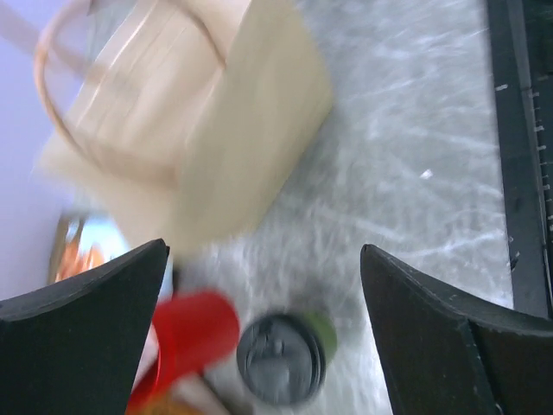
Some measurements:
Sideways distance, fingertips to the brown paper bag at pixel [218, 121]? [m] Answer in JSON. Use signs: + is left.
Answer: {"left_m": 0.036}
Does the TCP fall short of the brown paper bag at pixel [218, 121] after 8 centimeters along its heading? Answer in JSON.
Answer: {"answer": true}
